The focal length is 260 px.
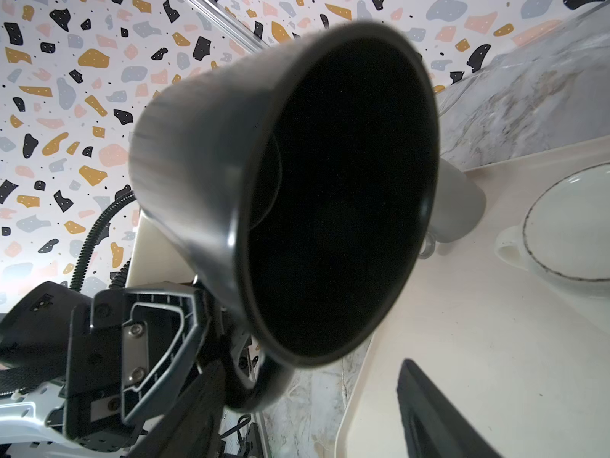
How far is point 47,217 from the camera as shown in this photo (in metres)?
0.61

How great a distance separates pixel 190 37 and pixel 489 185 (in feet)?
2.47

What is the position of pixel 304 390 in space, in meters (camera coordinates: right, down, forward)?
(0.000, 0.262, 0.449)

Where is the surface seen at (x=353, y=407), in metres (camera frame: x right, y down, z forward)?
(0.063, 0.214, 0.329)

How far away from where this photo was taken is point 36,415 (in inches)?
9.07

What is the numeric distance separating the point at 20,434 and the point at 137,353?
0.24m

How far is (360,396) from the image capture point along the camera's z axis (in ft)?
1.09

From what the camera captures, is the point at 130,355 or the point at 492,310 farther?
the point at 492,310

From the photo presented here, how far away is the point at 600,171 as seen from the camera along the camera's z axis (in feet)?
0.49

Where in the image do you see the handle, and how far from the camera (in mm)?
(264, 388), 89 mm

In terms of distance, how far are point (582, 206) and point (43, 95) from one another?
3.019ft

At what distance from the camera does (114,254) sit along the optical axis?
0.65 metres

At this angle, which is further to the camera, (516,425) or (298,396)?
(298,396)

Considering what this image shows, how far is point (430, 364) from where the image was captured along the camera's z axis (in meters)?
0.27

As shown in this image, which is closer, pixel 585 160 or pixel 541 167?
pixel 585 160

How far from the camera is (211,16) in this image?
657 mm

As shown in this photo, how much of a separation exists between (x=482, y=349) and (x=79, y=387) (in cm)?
29.8

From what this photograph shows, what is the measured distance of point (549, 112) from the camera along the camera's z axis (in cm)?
28.3

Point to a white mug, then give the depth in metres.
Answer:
(600, 237), 0.133 metres
